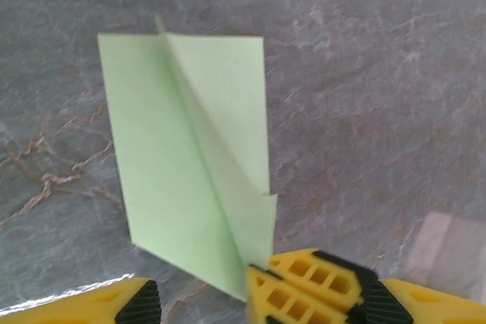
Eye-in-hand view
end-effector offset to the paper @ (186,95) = 4.0 cm left; 2.1 cm up; 11.3 cm forward
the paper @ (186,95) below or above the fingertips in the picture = above
